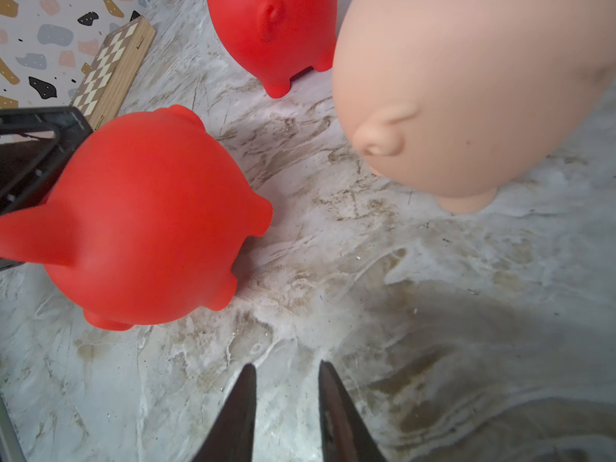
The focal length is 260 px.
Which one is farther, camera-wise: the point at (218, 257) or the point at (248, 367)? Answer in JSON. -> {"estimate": "point at (218, 257)"}
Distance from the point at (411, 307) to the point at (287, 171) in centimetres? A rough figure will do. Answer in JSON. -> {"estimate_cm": 13}
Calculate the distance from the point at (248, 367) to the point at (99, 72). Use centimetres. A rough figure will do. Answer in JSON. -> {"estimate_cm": 55}
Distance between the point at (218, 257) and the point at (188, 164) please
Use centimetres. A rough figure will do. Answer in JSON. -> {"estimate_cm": 5}
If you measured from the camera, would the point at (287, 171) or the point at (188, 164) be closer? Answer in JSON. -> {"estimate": "point at (188, 164)"}
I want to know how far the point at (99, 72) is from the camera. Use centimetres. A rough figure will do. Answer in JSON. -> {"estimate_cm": 41}
